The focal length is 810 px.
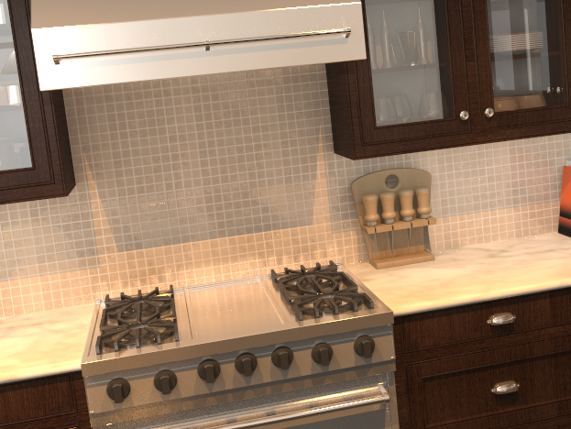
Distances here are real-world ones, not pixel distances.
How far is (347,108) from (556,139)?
0.98m

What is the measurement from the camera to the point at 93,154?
2.88 meters

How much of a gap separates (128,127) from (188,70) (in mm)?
653

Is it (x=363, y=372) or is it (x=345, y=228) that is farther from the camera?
(x=345, y=228)

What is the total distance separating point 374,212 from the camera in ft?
9.68

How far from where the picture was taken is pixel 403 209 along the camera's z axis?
2.98m

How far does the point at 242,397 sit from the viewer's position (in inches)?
95.5

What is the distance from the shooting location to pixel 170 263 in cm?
299

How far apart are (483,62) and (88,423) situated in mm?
1717

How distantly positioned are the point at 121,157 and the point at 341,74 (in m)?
0.83

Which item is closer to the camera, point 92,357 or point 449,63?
point 92,357

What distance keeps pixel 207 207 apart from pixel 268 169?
0.26 metres

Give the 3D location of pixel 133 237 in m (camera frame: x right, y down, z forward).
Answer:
(-0.54, 0.08, 2.95)

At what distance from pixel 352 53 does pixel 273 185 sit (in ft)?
2.53

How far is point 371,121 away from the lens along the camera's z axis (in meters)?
2.72

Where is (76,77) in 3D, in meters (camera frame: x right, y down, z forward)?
(-0.57, -0.38, 2.26)

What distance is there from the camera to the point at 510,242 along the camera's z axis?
3.13 metres

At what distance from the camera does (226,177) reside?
9.74ft

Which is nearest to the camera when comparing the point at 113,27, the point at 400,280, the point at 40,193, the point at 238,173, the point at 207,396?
the point at 113,27

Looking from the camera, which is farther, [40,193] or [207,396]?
[40,193]

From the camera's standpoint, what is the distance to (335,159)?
302cm

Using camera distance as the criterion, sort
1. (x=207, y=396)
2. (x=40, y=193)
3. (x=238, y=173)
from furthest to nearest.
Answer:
1. (x=238, y=173)
2. (x=40, y=193)
3. (x=207, y=396)

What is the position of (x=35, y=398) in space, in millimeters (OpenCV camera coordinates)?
(-705, 518, 2373)
